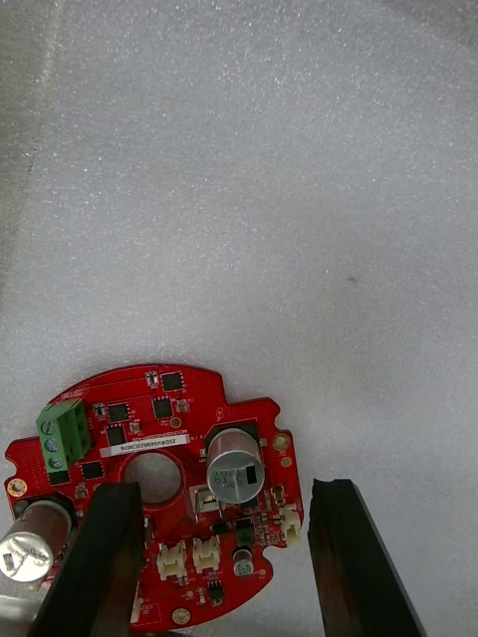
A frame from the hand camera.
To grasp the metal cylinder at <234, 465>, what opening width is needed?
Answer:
roughly 1.5 cm
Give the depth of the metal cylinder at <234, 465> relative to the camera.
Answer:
Approximately 10.7 cm.
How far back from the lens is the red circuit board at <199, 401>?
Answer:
Looks like 12.0 cm.
